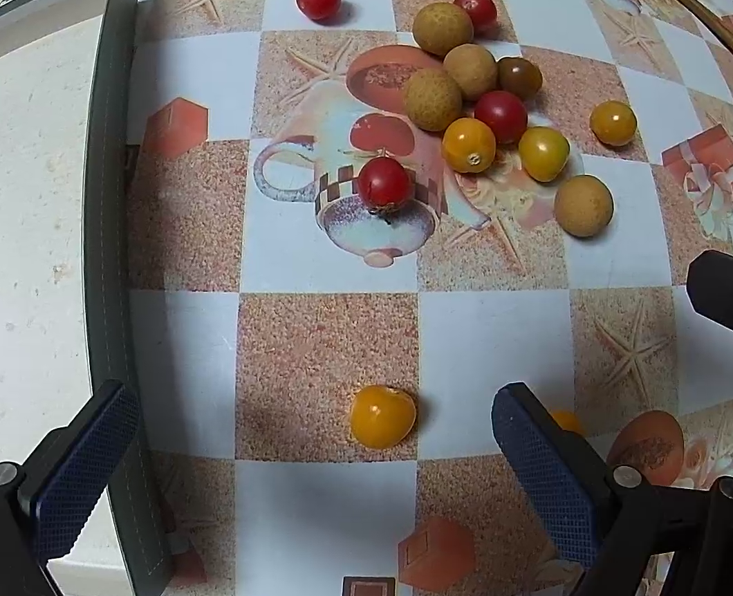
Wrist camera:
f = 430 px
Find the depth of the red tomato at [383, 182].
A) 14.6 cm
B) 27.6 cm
A)
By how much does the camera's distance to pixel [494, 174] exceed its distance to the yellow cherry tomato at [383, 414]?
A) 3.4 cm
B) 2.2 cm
A)
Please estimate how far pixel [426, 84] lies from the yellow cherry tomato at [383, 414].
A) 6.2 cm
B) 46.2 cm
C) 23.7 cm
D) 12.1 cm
D)
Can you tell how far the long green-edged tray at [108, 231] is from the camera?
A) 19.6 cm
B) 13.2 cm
B)
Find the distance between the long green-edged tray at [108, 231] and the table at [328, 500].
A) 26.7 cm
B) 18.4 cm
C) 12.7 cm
C)
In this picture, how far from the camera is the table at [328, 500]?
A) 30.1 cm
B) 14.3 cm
B)
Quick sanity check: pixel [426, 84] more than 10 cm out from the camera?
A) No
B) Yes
B)
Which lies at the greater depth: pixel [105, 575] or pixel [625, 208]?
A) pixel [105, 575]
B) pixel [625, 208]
B)
